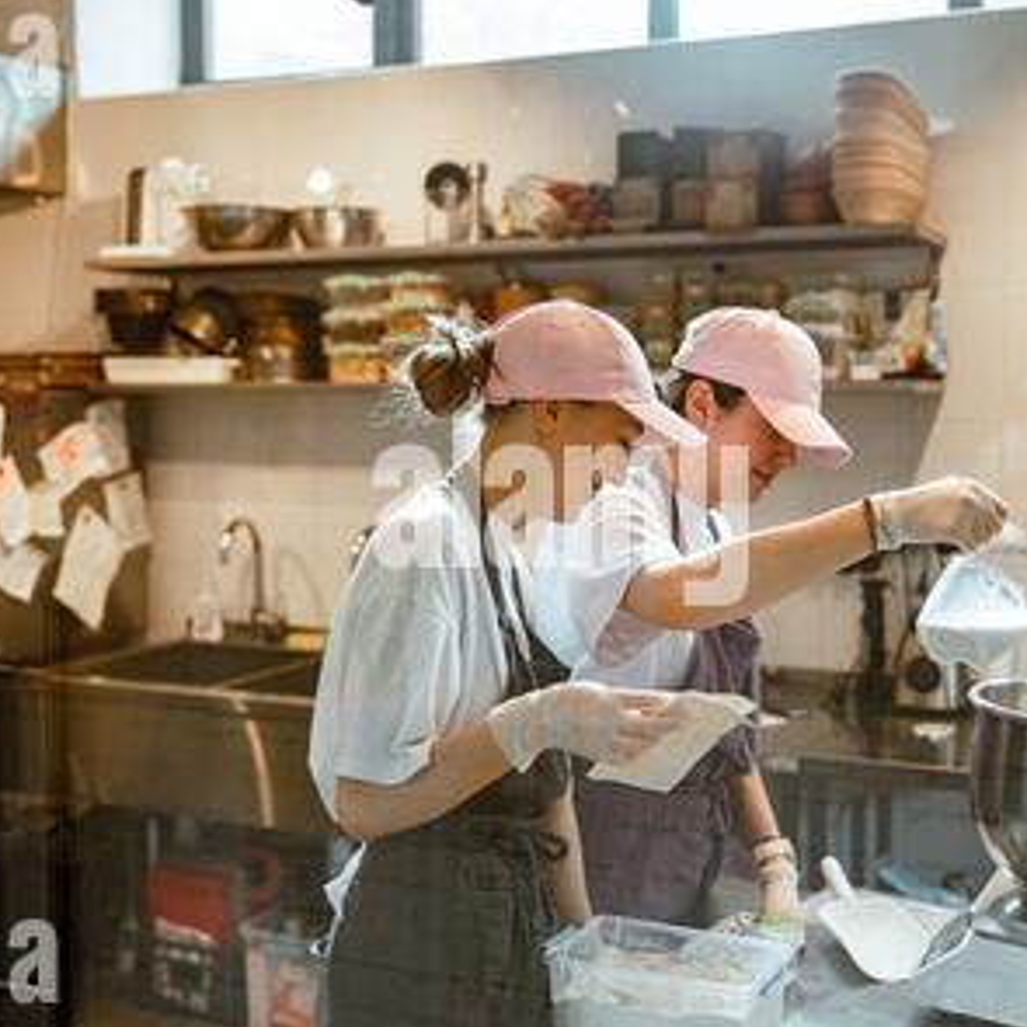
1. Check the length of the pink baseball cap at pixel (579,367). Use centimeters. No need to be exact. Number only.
29
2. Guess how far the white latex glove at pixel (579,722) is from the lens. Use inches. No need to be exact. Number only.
103
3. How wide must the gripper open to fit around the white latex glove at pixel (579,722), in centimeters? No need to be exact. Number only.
9
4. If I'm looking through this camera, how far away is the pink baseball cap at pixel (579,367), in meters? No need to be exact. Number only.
2.68
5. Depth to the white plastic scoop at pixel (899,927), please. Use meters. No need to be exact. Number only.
2.84
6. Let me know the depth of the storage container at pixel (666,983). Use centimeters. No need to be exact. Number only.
253
